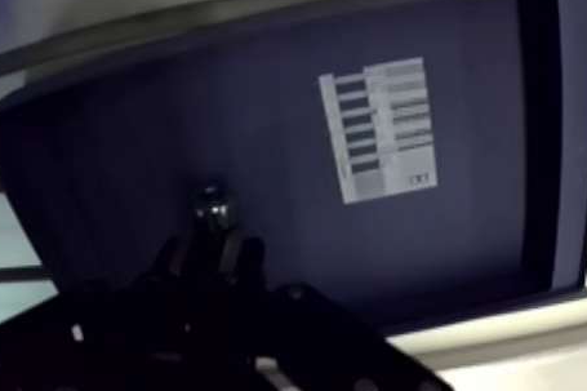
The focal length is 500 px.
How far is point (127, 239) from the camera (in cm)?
19.2
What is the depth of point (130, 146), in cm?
17.3
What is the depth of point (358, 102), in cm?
16.6
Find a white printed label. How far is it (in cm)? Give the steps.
Position in the image: (376, 100)
Opposite edges: (331, 140), (429, 121)
Span in the image = √((429 − 331)² + (140 − 121)²) = 100 px
Real span ≈ 3.6 cm
Depth = focal length × real span / span in the image = 500 × 3.6 / 100 = 18.0 cm
